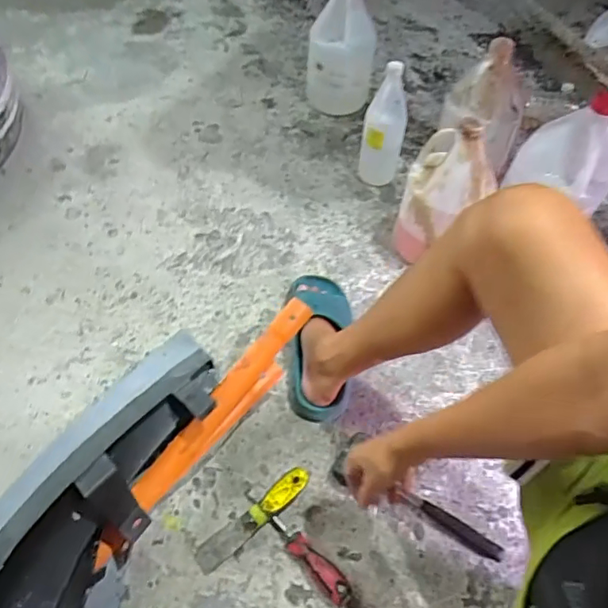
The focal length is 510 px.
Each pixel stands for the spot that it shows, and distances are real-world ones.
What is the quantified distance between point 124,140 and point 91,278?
39.1cm

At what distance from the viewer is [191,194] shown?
111.5 cm

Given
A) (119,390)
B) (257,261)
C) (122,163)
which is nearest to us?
(119,390)

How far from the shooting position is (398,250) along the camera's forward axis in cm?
104.6

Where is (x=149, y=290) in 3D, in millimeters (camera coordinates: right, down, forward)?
(-288, -26, 959)

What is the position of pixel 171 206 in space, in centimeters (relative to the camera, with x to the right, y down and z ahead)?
(-28.0, -20.6, 108.9)

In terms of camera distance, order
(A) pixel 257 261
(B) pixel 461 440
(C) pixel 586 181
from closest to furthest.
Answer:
(B) pixel 461 440 < (C) pixel 586 181 < (A) pixel 257 261

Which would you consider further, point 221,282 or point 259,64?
point 259,64

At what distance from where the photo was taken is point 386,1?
1.565 meters

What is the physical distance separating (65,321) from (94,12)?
1.165 metres

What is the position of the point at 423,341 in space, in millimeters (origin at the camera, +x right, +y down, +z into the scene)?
(146, 46, 630)

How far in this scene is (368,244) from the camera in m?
1.045

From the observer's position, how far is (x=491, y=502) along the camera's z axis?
30.03 inches

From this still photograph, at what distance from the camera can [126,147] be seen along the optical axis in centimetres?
117.8

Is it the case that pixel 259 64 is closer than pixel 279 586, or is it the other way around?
pixel 279 586

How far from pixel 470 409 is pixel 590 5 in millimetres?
1715

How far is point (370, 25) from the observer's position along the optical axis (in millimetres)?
1267

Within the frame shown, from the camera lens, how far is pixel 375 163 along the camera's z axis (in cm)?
114.0

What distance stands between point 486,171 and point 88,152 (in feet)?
2.835

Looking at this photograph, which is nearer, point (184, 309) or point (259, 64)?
point (184, 309)

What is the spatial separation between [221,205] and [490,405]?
0.809 meters

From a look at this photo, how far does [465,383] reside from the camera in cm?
87.5

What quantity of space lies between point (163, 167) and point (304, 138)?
13.17 inches
